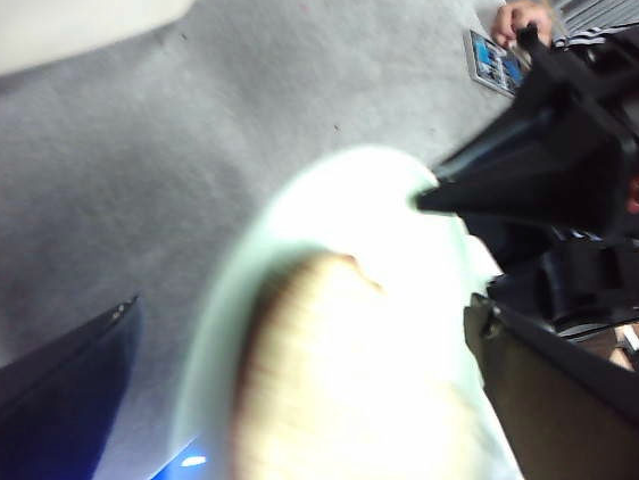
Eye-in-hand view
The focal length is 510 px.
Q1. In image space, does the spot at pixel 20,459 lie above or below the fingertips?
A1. Below.

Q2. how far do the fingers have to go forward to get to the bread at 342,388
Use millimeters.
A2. 12 millimeters forward.

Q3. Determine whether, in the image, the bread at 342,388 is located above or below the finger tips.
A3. Below.

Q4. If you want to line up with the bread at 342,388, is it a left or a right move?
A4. Right!

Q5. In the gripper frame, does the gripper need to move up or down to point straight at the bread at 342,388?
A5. Down.

